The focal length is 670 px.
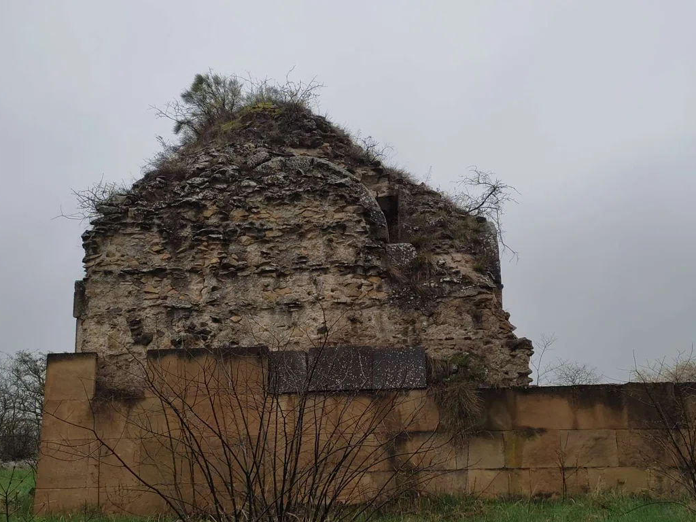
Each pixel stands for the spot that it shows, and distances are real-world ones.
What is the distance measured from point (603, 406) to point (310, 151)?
5804 millimetres

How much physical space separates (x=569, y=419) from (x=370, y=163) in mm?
5348

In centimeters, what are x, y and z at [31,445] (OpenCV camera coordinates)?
(-776, 453, 1692)

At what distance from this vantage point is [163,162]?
389 inches

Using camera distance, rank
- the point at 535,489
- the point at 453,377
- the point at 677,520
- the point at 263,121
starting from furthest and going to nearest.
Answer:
1. the point at 263,121
2. the point at 453,377
3. the point at 535,489
4. the point at 677,520

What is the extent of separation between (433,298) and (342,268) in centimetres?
121

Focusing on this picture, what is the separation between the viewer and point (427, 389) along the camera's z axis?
20.1 ft

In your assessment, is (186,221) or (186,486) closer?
(186,486)

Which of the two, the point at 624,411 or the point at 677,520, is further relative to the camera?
the point at 624,411

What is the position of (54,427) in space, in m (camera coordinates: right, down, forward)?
(-2.75, 1.56, 6.44)

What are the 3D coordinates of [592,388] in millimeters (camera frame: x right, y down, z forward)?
(2234, 1166, 5982)

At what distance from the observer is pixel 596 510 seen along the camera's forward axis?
5.26m

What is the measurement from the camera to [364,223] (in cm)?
869

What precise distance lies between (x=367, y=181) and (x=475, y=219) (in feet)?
5.67

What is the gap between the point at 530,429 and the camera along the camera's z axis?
5952 mm

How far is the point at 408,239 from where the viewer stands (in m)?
9.22

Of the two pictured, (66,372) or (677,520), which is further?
(66,372)

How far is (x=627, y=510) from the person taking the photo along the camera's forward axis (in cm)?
515

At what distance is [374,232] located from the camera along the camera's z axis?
8745 mm

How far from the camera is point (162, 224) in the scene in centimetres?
893

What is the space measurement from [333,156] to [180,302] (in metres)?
3.20

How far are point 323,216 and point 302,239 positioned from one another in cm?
41

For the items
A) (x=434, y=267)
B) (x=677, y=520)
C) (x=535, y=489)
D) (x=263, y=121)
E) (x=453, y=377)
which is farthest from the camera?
(x=263, y=121)
